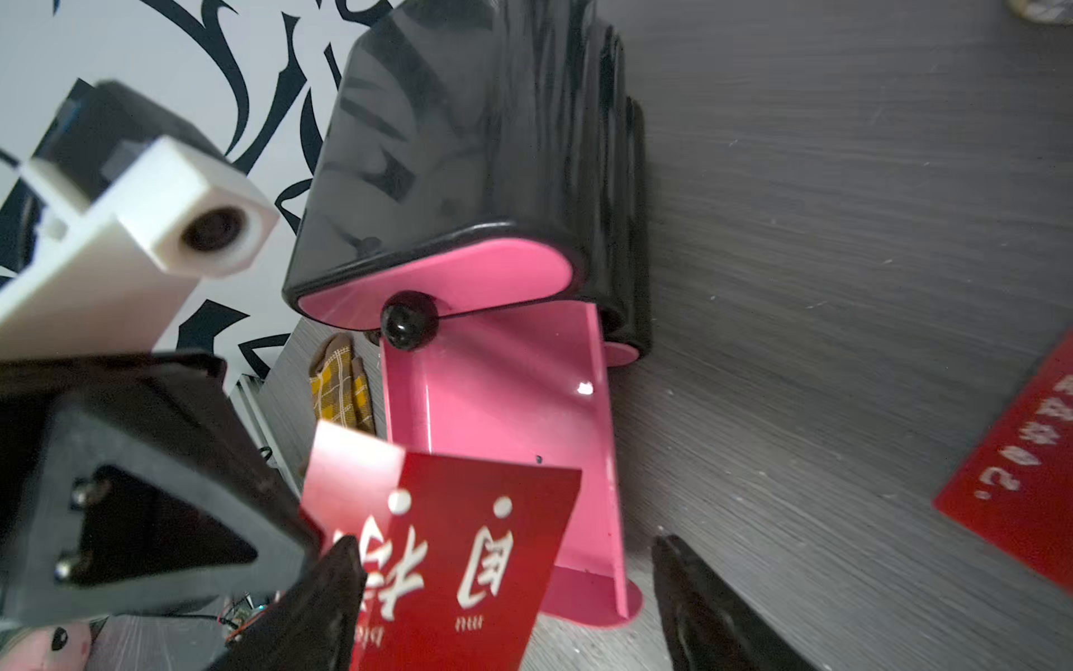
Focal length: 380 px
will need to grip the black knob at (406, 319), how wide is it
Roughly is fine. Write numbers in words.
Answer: One inch
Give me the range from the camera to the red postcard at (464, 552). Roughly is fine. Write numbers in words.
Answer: Five inches
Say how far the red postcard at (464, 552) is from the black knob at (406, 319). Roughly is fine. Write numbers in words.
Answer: Four inches
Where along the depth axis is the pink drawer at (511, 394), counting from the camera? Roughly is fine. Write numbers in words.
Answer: Ten inches
